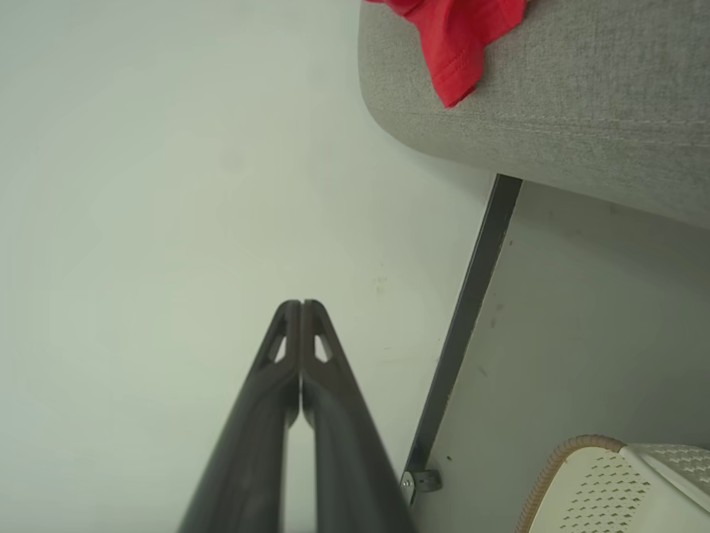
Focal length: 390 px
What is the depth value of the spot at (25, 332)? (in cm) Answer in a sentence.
The camera sees the spot at (25, 332) at a depth of 52.9 centimetres.
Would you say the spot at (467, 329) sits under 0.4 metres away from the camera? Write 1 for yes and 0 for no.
0
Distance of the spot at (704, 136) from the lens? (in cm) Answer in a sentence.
The distance between the lens and the spot at (704, 136) is 15.4 centimetres.
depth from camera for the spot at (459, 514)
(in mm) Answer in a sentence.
The depth of the spot at (459, 514) is 761 millimetres.
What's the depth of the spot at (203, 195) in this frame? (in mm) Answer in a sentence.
The spot at (203, 195) sits 525 millimetres from the camera.
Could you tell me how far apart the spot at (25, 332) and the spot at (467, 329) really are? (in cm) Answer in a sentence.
As the crow flies, the spot at (25, 332) to the spot at (467, 329) is 74.2 centimetres.
